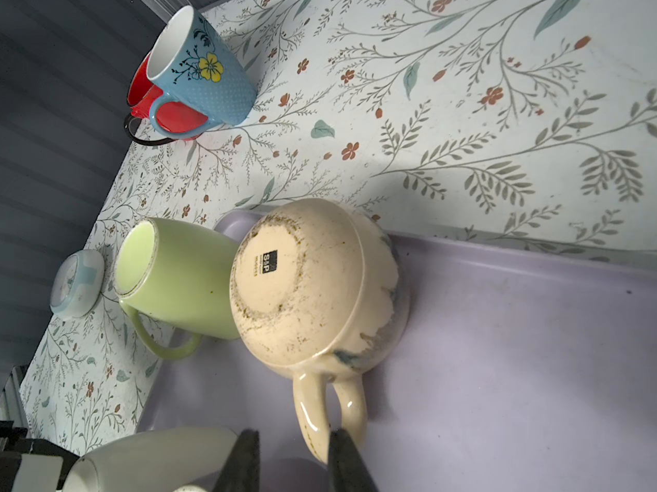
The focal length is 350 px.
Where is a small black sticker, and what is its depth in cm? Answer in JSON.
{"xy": [268, 262], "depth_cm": 18.4}
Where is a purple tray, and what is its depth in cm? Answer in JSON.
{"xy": [589, 400], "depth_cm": 15.5}
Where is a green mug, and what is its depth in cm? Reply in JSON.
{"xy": [175, 258], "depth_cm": 24.4}
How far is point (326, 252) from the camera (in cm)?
16.7
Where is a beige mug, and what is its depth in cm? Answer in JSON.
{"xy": [317, 281], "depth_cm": 16.3}
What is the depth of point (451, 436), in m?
0.184
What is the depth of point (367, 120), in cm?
29.6
